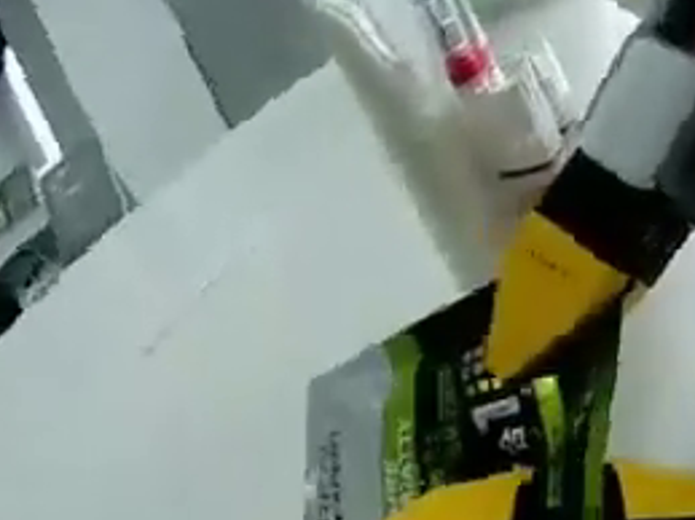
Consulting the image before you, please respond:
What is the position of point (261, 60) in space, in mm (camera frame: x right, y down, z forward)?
(-583, -1182, 3323)

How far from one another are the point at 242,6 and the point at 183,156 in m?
0.999

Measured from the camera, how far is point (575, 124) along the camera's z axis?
0.246 meters

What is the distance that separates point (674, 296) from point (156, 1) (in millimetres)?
3101

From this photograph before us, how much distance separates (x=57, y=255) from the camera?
213.2 cm

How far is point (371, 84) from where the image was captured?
0.201 metres

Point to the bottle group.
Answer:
(449,73)

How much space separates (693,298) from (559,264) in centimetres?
14.4

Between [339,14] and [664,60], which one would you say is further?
[339,14]

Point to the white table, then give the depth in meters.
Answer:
(130,422), 0.406 meters

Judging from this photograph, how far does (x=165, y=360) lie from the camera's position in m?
0.458

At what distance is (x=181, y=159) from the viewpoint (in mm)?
2918

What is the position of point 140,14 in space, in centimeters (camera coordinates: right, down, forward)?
(-118.6, -120.7, 267.6)

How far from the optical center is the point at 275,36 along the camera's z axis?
3.161m

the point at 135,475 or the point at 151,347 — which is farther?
the point at 151,347

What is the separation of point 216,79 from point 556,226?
3821mm

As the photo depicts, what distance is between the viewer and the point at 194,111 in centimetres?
295.4

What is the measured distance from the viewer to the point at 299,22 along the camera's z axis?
3.015 m

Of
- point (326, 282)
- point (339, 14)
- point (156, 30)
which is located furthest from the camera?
point (156, 30)
